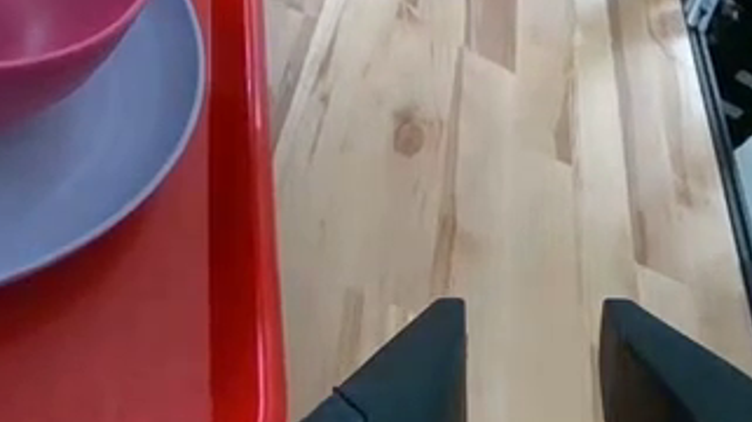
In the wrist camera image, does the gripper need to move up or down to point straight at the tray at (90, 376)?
down
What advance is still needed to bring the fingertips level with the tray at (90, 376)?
5.1 inches
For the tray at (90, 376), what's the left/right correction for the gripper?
left by 5.7 inches
